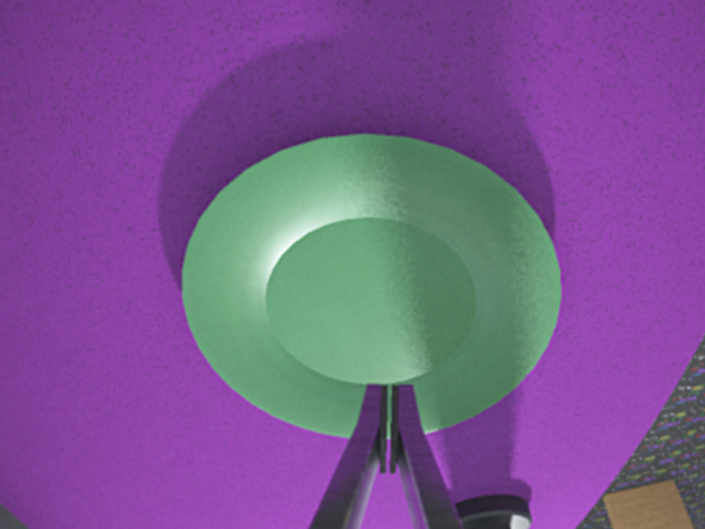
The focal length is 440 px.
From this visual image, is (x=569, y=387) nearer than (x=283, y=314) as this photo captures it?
No

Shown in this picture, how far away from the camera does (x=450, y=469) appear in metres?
0.312

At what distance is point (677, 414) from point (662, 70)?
2.203m

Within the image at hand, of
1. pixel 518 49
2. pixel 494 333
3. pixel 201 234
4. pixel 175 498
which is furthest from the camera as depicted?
pixel 175 498

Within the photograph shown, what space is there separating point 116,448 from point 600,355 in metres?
0.396

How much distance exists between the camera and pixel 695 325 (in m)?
0.224

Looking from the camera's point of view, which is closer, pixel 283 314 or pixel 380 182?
pixel 380 182

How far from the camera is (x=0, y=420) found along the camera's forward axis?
34.5cm

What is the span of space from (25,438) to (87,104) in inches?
15.22

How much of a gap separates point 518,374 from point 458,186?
0.120 meters

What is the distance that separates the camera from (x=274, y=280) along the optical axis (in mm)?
216

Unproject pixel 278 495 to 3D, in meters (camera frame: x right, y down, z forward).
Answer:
(-0.070, 0.204, 0.349)

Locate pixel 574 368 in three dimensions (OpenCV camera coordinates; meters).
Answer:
(0.139, 0.067, 0.246)

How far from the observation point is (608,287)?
21.2 cm

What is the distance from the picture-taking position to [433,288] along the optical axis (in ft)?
0.700

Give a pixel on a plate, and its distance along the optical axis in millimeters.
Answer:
(370,282), 214 millimeters

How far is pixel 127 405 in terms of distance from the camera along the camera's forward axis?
0.293 metres

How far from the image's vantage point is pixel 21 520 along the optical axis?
0.558 meters
